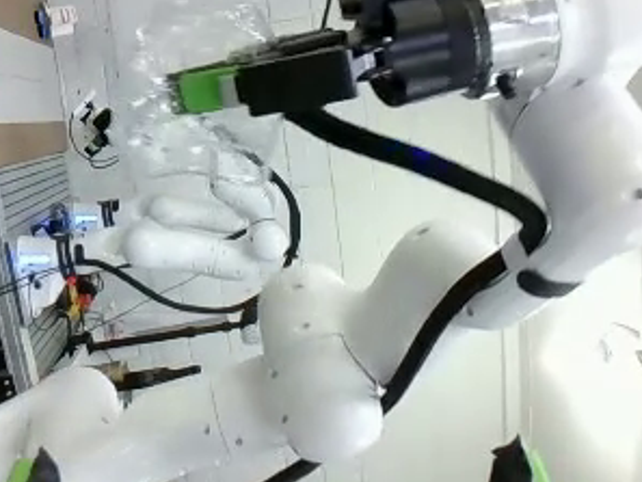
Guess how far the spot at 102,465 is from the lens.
About 78.2 cm.

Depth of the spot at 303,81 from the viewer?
About 39.8 cm.

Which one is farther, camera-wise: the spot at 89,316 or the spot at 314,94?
The spot at 89,316.

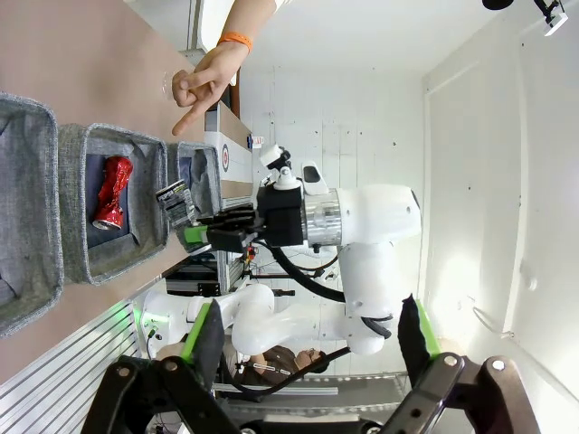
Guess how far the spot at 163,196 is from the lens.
About 46.4 cm.

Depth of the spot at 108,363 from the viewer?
About 70.5 cm.

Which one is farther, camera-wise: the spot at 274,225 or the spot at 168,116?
The spot at 168,116.

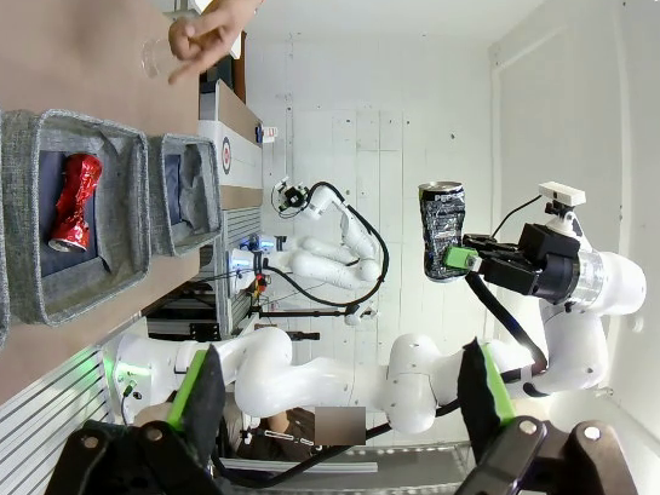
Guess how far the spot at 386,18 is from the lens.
About 312.7 cm.

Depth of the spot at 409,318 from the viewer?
About 387.4 cm.

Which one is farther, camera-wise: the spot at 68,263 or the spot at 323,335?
The spot at 323,335.

